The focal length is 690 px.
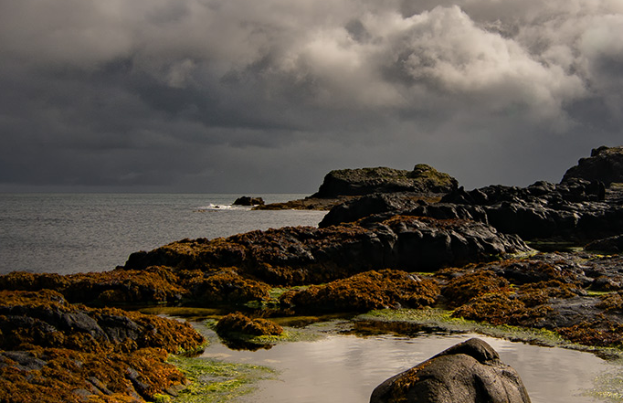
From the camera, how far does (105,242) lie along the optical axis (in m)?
59.8

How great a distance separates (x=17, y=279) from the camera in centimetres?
3001

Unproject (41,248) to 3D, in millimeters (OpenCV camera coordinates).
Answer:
(-20156, 3666, 53020)

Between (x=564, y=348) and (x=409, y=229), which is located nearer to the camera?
(x=564, y=348)

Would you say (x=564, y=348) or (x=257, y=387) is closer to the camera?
(x=257, y=387)

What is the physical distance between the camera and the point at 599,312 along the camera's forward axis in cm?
2185

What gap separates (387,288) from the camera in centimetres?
2720

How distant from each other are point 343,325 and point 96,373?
10361 mm

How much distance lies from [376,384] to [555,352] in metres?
6.07

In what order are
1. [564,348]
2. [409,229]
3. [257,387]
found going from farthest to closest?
[409,229] > [564,348] > [257,387]

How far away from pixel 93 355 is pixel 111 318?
9.06ft

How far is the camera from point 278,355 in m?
18.8

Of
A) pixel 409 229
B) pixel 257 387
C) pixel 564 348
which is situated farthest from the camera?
pixel 409 229

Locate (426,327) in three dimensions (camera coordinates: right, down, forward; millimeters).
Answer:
(3815, 4200, 22249)

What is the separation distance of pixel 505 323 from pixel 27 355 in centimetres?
1459

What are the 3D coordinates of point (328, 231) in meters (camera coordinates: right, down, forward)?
(0.98, 1.69, 36.38)

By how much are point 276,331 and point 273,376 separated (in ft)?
17.1

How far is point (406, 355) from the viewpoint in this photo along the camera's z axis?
59.2ft

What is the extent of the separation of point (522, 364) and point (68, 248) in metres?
44.0

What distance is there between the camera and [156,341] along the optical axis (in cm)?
1881

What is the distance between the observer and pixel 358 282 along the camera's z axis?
2771 centimetres

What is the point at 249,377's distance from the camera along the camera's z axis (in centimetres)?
1657
